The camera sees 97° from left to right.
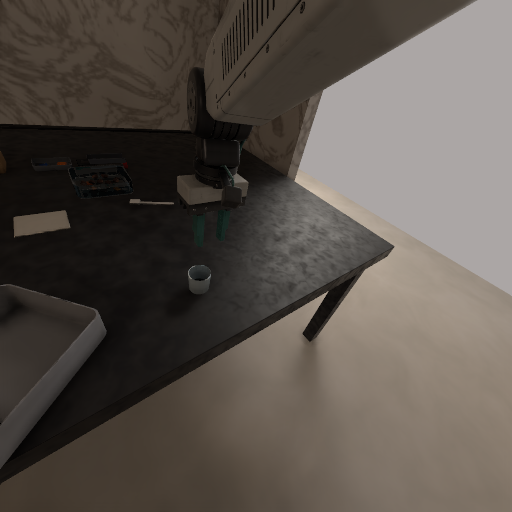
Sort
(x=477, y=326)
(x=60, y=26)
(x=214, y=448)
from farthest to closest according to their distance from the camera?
(x=477, y=326)
(x=60, y=26)
(x=214, y=448)

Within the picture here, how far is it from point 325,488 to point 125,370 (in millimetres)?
1048

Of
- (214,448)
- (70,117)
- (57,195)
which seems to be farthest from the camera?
(70,117)

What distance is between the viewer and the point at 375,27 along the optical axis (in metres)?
0.11

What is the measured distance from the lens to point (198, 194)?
1.149 ft

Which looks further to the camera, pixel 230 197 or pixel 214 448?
pixel 214 448

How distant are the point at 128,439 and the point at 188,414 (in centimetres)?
24.0

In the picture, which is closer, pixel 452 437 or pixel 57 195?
pixel 57 195

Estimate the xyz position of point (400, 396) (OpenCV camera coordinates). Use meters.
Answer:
(0.818, 0.795, 1.282)

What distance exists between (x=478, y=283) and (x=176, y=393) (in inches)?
116.28

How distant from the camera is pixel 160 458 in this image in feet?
2.97

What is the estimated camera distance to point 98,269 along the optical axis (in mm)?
577

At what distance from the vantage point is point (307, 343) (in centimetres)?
141.8

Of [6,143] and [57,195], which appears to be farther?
[6,143]

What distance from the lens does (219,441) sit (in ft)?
3.21

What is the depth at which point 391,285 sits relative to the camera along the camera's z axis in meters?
2.01

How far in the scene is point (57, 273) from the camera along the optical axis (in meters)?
0.55

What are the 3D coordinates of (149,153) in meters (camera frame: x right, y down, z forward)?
(-0.560, -0.539, 1.191)

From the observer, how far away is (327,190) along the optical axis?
3423 mm

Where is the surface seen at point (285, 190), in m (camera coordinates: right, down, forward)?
(0.153, -0.341, 1.178)

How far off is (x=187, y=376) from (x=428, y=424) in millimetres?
1292

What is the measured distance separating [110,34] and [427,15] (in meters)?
1.76

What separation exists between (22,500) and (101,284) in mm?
888
